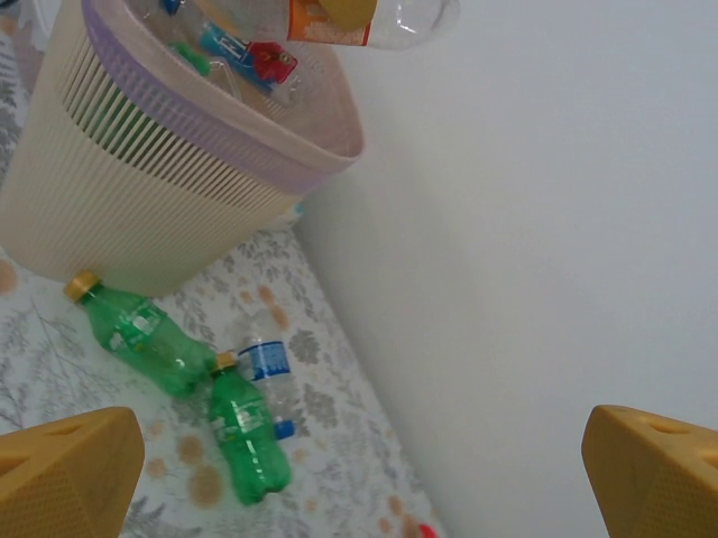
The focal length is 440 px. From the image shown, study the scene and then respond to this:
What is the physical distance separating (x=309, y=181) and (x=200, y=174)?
9.0 centimetres

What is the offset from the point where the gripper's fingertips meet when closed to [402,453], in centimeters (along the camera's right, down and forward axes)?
(6.6, 26.2, 61.0)

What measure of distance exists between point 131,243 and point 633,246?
584mm

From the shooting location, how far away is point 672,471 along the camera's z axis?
0.226 feet

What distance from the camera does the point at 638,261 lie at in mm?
562

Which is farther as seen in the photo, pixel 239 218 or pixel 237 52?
pixel 237 52

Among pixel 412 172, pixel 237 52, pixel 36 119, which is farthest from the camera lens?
pixel 412 172

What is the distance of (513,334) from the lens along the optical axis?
2.145ft

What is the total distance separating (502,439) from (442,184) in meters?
0.406

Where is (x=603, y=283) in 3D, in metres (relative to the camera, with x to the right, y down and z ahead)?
(0.323, 0.020, 0.585)

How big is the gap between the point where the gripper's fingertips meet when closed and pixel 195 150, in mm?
293

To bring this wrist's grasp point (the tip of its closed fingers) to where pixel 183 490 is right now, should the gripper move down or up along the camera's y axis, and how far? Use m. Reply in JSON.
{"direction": "down", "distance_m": 0.187}

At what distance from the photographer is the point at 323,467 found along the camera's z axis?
22.66 inches

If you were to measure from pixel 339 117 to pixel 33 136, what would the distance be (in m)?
0.274

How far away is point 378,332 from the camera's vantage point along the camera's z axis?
77.4 centimetres

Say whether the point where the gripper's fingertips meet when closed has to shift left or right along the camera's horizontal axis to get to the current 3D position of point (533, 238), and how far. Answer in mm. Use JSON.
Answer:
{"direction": "right", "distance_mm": 245}

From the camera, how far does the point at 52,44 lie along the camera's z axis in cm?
31.3

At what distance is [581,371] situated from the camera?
61.0 centimetres

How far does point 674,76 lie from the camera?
0.525 meters

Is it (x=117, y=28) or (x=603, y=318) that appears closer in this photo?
(x=117, y=28)

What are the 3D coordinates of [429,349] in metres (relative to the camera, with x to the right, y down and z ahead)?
(0.113, 0.133, 0.727)

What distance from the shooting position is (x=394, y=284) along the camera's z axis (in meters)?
0.749

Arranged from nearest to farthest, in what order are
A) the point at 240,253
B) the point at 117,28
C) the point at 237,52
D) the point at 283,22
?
the point at 283,22 → the point at 117,28 → the point at 237,52 → the point at 240,253

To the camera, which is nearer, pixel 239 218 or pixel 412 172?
pixel 239 218

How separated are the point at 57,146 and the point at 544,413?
2.171ft

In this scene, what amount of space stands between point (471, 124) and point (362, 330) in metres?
0.386

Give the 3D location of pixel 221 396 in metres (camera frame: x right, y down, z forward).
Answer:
(-0.148, 0.137, 0.471)
